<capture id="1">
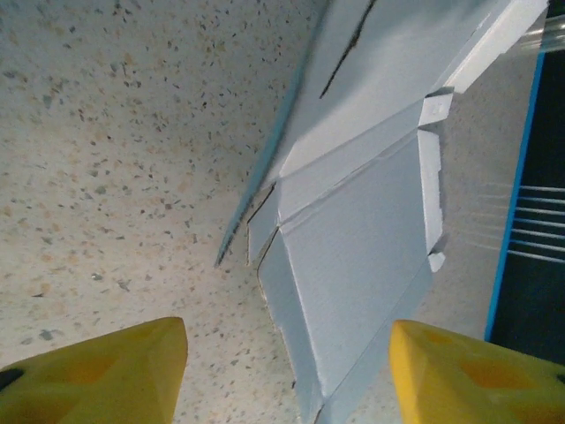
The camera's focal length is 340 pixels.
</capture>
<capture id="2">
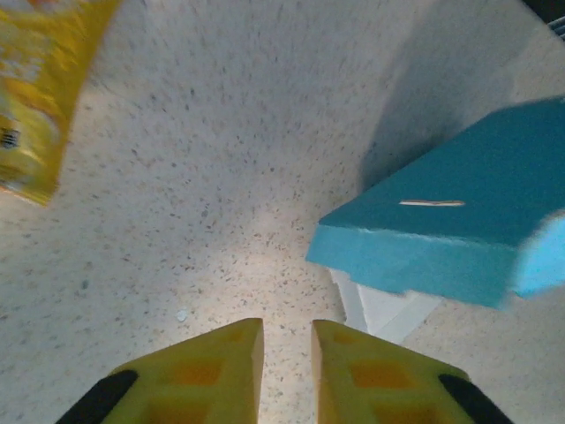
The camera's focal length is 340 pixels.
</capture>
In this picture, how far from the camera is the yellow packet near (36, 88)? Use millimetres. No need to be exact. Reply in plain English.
Estimated at 172 mm.
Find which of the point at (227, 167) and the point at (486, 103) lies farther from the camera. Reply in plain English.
I think the point at (486, 103).
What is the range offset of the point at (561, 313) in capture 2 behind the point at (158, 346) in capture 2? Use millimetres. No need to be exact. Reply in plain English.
283 mm, approximately.
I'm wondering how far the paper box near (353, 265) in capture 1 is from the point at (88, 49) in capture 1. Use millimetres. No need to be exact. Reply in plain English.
Around 210 mm, point to point.
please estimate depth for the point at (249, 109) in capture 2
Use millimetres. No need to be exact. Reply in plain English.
Approximately 257 mm.
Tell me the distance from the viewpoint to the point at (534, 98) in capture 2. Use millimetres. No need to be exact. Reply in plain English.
Depth: 461 mm.
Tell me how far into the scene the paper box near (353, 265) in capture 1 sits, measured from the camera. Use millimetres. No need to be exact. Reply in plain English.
The camera is 261 mm from the paper box near (353, 265) in capture 1.
